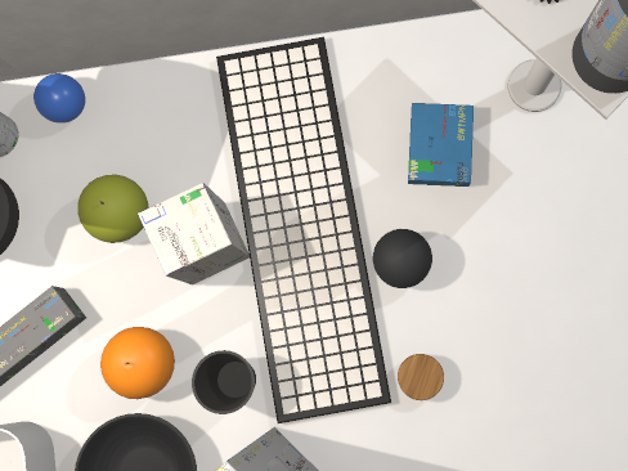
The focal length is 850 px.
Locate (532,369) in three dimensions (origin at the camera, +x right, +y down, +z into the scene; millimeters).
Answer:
(247, 153, 944)

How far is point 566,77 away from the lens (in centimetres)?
78.8

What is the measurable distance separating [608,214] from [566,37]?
25.4cm

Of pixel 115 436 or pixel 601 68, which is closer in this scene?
pixel 601 68

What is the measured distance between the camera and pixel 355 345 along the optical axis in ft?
3.118

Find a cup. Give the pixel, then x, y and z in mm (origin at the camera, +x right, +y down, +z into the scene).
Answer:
(223, 382), at (-103, 168, 967)

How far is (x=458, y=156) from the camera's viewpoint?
3.140 feet

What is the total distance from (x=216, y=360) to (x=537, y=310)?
1.199ft

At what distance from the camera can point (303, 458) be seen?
932 mm

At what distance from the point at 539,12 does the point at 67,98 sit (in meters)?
0.529

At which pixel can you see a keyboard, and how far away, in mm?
(303, 232), 973 mm

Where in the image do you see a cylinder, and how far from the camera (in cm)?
(421,377), 92.8 cm

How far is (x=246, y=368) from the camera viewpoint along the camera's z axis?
0.967m

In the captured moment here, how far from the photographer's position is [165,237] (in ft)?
2.858

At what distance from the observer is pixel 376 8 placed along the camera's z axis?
1706 millimetres

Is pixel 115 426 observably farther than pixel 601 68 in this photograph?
Yes

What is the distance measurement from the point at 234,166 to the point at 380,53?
22.0 cm

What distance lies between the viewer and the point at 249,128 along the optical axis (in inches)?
39.02

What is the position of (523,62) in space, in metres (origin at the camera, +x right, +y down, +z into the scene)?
(0.246, -0.204, 0.986)
